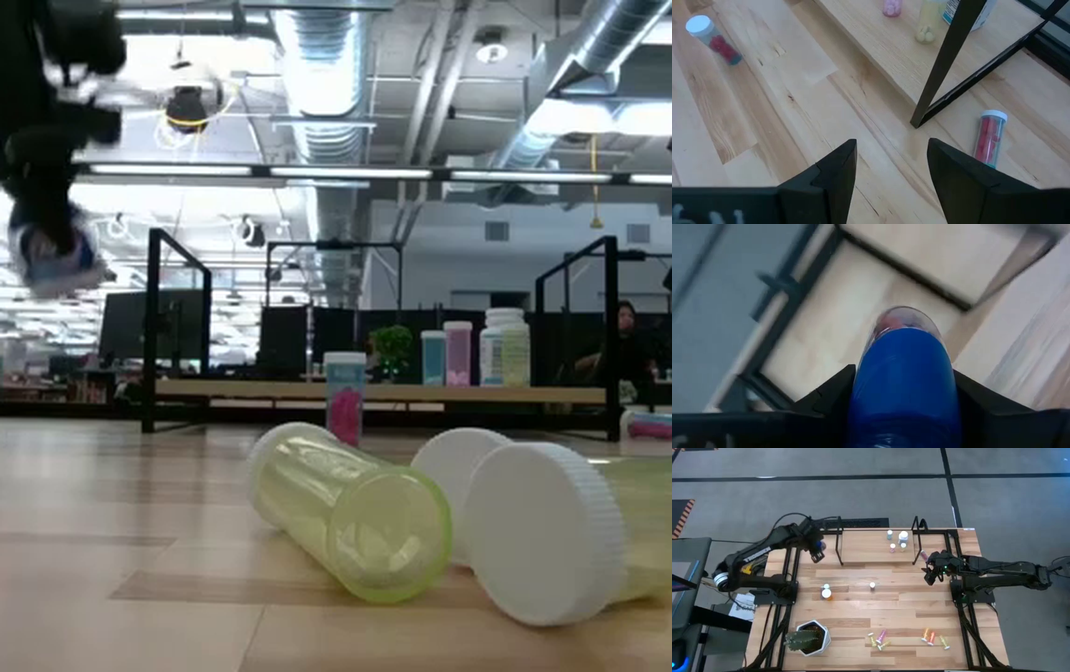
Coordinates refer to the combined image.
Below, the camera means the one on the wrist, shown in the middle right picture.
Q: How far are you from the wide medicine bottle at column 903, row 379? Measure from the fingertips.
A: Estimated at 3.9 centimeters.
